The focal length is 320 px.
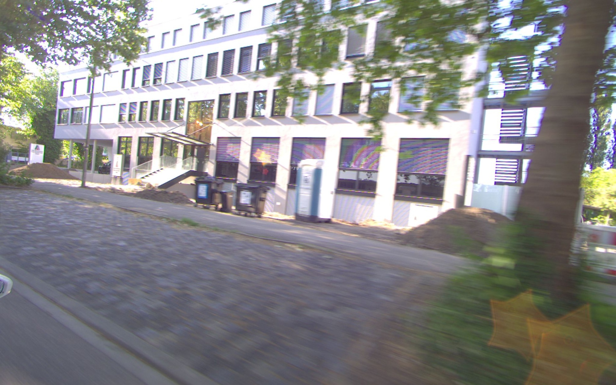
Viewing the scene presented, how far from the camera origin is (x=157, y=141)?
28861mm

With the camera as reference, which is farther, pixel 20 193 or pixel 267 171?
pixel 267 171

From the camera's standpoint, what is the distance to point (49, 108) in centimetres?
5625

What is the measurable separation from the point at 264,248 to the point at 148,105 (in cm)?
2837

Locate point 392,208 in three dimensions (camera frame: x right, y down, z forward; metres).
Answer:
(4.59, 0.37, 17.59)

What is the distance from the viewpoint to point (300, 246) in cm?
718

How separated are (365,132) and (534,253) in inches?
218

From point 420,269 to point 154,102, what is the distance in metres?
30.8

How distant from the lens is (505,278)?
9.58 ft

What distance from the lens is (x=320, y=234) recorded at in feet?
30.6

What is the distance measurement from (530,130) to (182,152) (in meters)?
27.3

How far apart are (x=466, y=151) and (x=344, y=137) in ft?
22.1

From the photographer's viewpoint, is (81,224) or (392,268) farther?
(81,224)

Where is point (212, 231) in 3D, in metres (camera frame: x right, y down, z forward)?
(-2.57, 0.77, 8.39)

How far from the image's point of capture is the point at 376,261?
21.1ft

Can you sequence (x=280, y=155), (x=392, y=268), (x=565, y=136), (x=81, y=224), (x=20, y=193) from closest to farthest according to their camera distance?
(x=565, y=136) < (x=392, y=268) < (x=81, y=224) < (x=20, y=193) < (x=280, y=155)

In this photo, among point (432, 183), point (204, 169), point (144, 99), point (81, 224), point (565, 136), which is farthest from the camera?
point (144, 99)

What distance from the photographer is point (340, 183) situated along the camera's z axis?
1939 centimetres

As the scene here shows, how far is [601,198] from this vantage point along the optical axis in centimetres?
2949

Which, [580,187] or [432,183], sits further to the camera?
[432,183]

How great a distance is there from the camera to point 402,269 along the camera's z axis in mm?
5987

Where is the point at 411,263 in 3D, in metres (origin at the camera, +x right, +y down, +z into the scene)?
(2.14, 1.25, 6.61)

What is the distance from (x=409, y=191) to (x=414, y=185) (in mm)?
391
